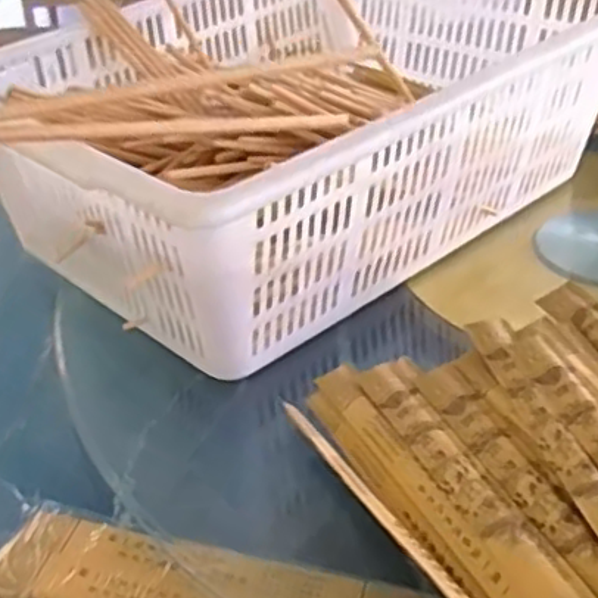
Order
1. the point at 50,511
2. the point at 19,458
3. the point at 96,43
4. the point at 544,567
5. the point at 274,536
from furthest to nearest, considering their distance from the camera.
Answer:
the point at 96,43, the point at 274,536, the point at 19,458, the point at 50,511, the point at 544,567

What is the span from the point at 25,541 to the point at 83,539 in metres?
0.037

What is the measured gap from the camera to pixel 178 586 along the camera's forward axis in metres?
0.478

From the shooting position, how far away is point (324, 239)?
588 mm

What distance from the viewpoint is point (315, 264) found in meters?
0.597

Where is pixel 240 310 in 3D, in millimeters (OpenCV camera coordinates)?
(-40, 8, 568)

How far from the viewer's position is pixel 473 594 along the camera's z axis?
450mm

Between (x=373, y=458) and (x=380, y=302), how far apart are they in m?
0.191

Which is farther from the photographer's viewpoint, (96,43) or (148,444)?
(96,43)

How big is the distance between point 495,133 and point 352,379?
0.230 metres

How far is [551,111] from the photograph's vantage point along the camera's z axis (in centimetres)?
71.8

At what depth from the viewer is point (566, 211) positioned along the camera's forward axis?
2.558 feet

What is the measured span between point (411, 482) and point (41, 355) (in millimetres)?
343

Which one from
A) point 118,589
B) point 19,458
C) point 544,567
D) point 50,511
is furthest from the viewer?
point 19,458

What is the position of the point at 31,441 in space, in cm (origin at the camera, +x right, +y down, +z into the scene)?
(-20.2, 10.7, 61.1)

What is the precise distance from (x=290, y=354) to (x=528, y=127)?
0.849ft

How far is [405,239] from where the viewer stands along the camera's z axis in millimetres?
664

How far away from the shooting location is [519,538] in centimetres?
44.6

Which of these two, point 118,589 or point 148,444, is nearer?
point 118,589

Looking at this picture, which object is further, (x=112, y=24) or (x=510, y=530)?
(x=112, y=24)

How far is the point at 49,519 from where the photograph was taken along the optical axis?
0.523 meters

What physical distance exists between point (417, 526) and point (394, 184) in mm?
243

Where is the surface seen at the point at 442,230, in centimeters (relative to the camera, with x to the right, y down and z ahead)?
(11.2, -5.2, 69.3)
